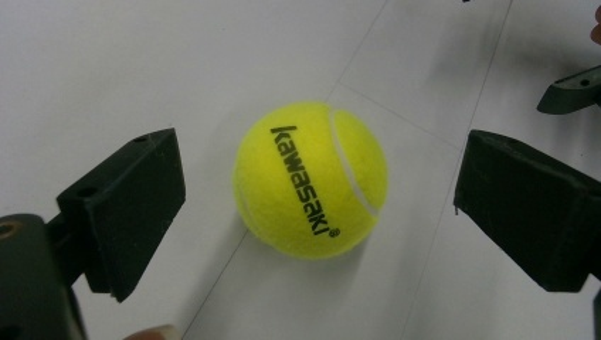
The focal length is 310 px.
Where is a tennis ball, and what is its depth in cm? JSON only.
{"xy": [309, 180], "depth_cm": 10.4}
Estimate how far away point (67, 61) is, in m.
0.173
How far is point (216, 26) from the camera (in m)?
0.203
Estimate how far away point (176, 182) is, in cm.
9.0
